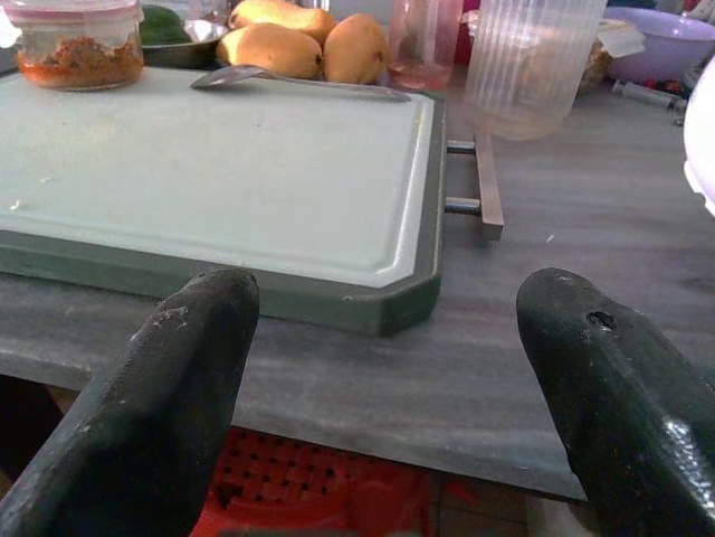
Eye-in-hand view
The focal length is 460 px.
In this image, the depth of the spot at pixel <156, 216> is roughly 22.0 cm.
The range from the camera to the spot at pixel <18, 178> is 24.3 cm.
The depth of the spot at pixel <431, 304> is 20.2 cm.
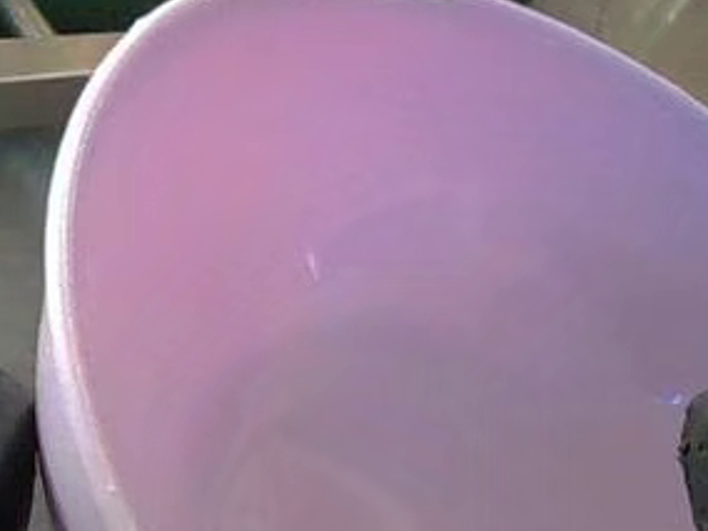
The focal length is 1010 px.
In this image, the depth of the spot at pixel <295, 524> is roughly 14.6 cm.
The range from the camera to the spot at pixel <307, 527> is 14.7 cm.
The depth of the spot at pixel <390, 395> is 16.1 cm.
